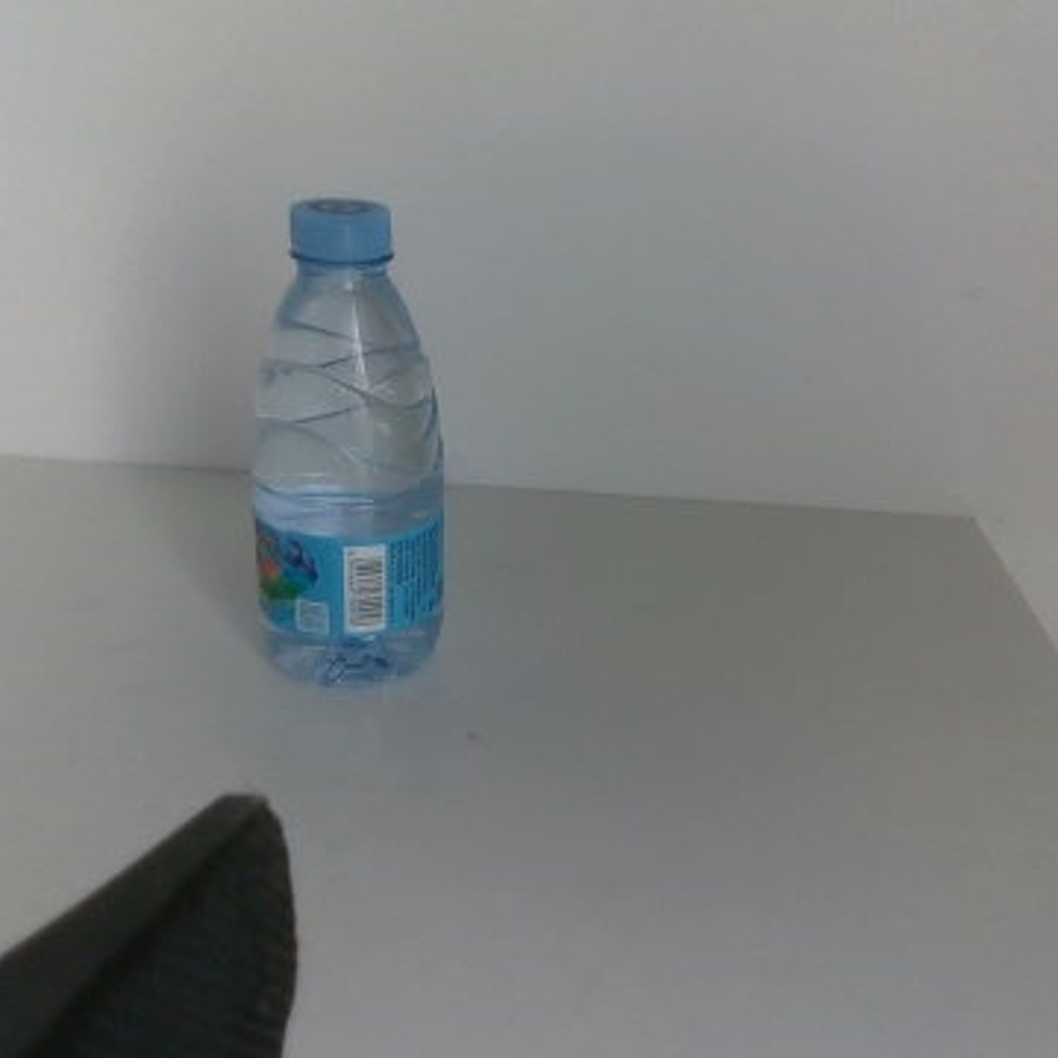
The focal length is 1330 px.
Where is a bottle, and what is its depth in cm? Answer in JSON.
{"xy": [348, 442], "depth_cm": 45.8}
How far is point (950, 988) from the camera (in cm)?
37.2
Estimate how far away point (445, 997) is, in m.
0.35
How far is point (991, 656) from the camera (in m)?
0.56
